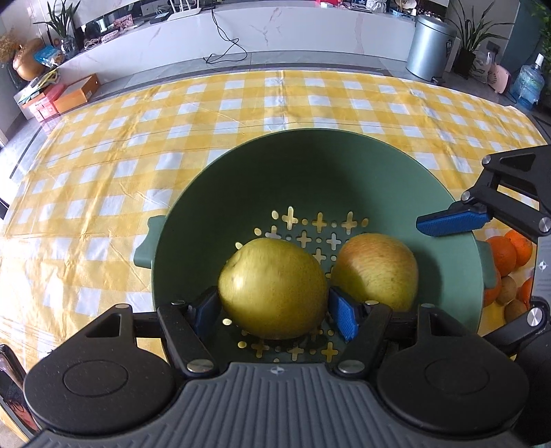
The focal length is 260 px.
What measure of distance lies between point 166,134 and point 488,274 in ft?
1.21

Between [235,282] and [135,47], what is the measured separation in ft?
5.67

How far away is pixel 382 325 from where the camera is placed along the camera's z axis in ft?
0.27

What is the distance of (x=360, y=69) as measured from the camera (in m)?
1.17

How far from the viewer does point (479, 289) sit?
4.55 inches

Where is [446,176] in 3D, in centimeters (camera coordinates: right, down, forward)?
(20.9, -6.6, 26.2)

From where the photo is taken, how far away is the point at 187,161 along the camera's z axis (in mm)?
275

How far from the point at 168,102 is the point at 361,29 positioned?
1.43 meters

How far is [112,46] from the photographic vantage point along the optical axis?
41.10 inches

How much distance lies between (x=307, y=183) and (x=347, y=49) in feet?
5.09

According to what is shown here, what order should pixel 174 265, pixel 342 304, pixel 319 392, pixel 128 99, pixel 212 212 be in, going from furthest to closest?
pixel 128 99
pixel 212 212
pixel 174 265
pixel 342 304
pixel 319 392

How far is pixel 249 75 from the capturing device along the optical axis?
37.0 cm

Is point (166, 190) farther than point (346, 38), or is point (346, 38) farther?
point (346, 38)

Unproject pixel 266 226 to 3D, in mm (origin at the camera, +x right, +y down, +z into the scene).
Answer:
(-9, -3, 221)

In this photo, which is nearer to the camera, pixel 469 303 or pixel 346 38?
pixel 469 303

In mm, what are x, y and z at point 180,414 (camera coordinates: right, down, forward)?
(-19, 37, 40)

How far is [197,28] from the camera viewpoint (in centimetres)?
108.3

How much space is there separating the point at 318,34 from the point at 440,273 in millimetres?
1565

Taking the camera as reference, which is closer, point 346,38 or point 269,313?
point 269,313

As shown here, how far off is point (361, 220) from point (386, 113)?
0.20m

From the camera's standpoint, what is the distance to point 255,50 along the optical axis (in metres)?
1.26

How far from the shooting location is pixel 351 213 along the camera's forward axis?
22.2 centimetres

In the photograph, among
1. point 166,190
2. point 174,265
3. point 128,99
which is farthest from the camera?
point 128,99
